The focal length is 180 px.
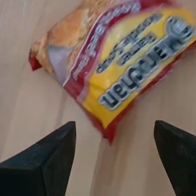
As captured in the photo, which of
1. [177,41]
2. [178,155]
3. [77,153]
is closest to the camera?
[178,155]

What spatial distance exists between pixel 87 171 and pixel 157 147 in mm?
89

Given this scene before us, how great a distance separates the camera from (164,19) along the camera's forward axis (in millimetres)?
144

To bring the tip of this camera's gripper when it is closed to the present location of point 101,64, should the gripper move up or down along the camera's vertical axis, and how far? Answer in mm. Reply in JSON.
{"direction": "up", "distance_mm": 47}

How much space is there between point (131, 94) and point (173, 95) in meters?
0.056

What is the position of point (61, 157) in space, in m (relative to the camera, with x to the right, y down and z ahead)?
(-0.016, 0.026, 0.079)

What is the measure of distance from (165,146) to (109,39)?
96 millimetres

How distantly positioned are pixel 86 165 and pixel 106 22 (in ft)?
0.427

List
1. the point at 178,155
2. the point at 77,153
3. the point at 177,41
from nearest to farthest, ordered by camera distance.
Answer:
the point at 178,155, the point at 177,41, the point at 77,153

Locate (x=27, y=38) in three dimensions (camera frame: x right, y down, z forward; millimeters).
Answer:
(-76, -63, 190)

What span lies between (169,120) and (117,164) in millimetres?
64

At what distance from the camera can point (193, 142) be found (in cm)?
7.3

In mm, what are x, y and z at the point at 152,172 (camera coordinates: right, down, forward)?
(50, 68, 159)

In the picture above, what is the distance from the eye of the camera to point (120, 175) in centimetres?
16.1

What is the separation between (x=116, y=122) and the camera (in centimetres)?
14.5

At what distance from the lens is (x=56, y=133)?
0.281 feet

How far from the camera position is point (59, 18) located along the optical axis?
0.190m

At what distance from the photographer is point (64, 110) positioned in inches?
6.88

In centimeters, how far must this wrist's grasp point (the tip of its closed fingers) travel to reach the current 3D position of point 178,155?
4.1

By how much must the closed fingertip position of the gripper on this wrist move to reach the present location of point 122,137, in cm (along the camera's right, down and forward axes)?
(1.2, 1.8, 5.7)

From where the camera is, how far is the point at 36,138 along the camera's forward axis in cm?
17.3

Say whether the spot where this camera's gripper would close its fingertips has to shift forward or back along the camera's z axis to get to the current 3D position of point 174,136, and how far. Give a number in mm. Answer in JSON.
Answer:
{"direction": "back", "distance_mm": 29}

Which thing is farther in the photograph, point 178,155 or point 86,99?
point 86,99

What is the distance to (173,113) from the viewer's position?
0.165 m

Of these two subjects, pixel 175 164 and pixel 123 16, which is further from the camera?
pixel 123 16
